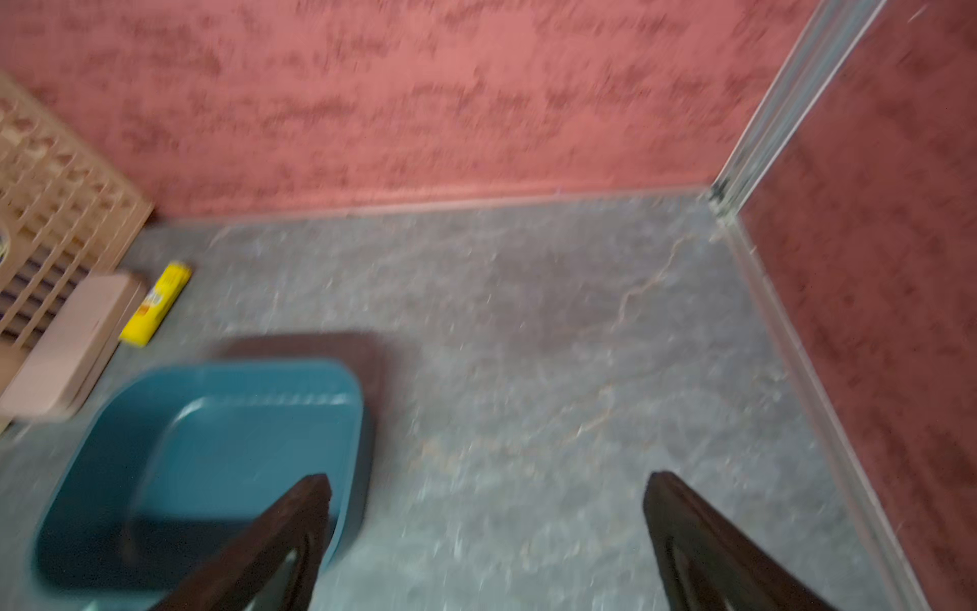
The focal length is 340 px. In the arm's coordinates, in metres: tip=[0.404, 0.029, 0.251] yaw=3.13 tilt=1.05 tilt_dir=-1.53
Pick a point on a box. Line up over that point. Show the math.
Box: at (228, 433)
Spot straight below the gripper: (510, 527)
Offset right in the image ≈ -0.282 m
Offset up in the image ≈ 0.074 m
Image right, in the arm's axes = (cos(yaw), sin(yaw)) = (cos(3.13), sin(3.13)) = (-1.000, 0.012)
Image up, in the arm's axes = (-sin(yaw), cos(yaw)) = (-0.012, -1.000)
Move = offset right · image right + offset up · image up = -0.282 · (-1.000, 0.012) + 0.074 · (-0.012, -1.000) = (0.281, -0.077) m
Goal = tip + move = (0.404, 0.029) + (0.281, -0.077) = (0.685, -0.048) m
Length of the move = √(0.281² + (-0.077)²) = 0.291 m
Lined up before moving (within 0.02 m)? 0.291 ≥ 0.02, so no
